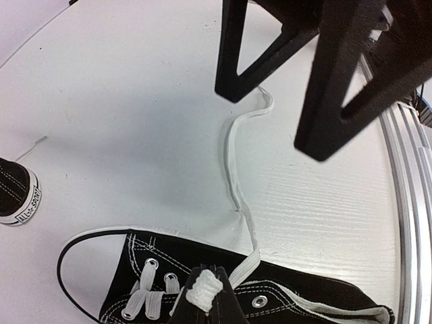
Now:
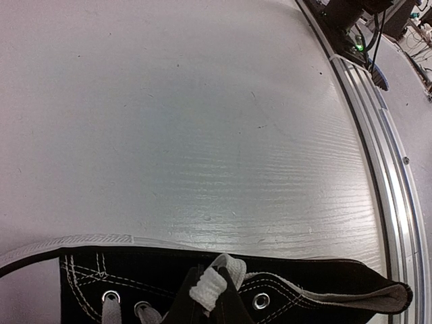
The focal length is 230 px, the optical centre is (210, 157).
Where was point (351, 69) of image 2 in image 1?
[395, 110]
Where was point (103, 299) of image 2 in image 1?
[146, 262]
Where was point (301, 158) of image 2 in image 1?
[325, 192]
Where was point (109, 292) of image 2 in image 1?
[152, 259]
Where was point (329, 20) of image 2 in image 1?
[378, 60]
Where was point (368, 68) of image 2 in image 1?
[416, 105]
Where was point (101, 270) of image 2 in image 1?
[151, 244]
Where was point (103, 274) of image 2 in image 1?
[152, 247]
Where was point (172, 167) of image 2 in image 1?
[215, 189]
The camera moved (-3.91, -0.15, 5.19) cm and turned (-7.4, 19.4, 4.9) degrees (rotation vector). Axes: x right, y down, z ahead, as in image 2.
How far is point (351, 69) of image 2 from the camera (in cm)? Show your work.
Same point in image 1: (395, 110)
Lens distortion: too large to triangulate
Depth ≈ 28.9 cm
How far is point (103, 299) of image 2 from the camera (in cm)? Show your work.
Same point in image 1: (146, 262)
Lens distortion: too large to triangulate
Depth ≈ 7.8 cm
